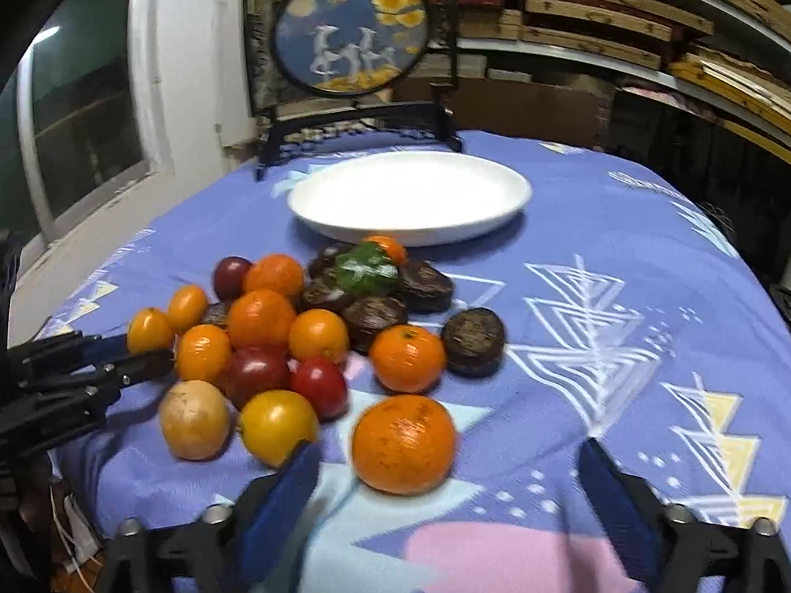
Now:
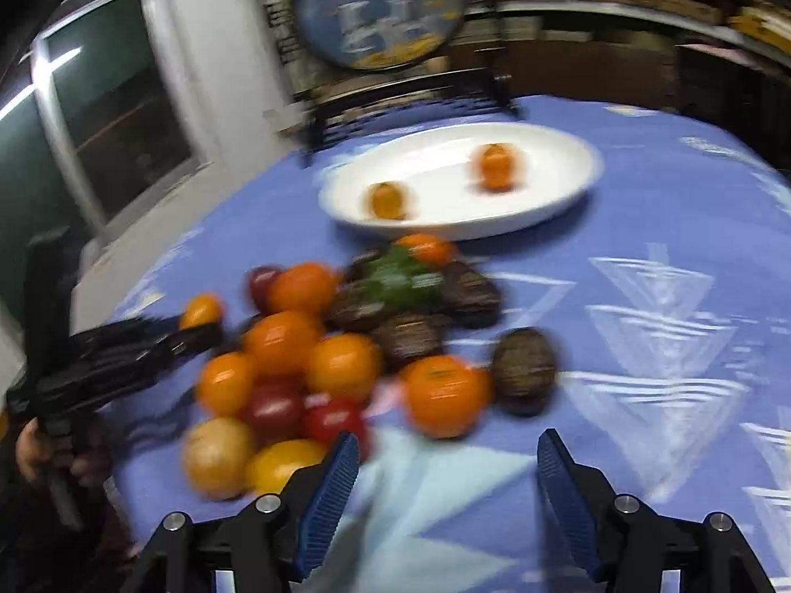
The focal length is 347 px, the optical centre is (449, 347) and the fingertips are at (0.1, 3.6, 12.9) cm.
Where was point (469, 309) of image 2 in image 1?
[427, 296]
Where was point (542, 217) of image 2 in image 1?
[484, 229]
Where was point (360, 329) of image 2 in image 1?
[330, 308]
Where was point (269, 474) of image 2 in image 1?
[260, 417]
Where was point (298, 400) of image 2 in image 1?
[280, 358]
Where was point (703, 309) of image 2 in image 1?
[619, 303]
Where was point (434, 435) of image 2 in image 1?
[401, 391]
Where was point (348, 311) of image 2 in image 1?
[320, 294]
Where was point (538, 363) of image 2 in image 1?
[492, 331]
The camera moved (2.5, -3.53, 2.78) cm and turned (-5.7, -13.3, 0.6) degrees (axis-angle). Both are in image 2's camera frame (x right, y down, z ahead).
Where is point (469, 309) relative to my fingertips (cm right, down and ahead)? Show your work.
Match in image 1: (427, 296)
Lens distortion: small
With the camera's turn undone = (427, 296) rotated by (5.7, 13.3, -0.6) degrees = (508, 259)
Shift in y = 259 - 309 = -50 px
Pixels from centre = 259 - 347 = -88 px
Depth = (focal length * move down - pixels from centre * move ahead) / shift = (347 * (-3.53) - (-88) * 2.78) / (-50) = (-1224.91 - (-244.64)) / (-50) = -980.27 / (-50) = 19.6 cm
Right of the camera = (x - centre x) * depth / focal length = (469 - 449) * 19.6 / 347 = 1.1 cm
Down from the camera = (y - centre y) * depth / focal length = (309 - 347) * 19.6 / 347 = -2.1 cm
From the fingertips = (right, down, depth) - fingertips = (1.1, -2.1, 19.6) - (0.1, 3.6, 12.9) = (1.0, -5.7, 6.7) cm
If I closed now, would that point be between the fingertips? no
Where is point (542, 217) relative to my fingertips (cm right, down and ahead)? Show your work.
Match in image 1: (484, 229)
Lens distortion: too large to triangulate
Estimated depth: about 23.0 cm
Right of the camera: about 6.7 cm
Down from the camera: about -9.4 cm
From the fingertips = (right, down, depth) - fingertips = (6.7, -9.4, 23.0) - (0.1, 3.6, 12.9) = (6.6, -13.0, 10.1) cm
If I closed now, would that point be between the fingertips? no
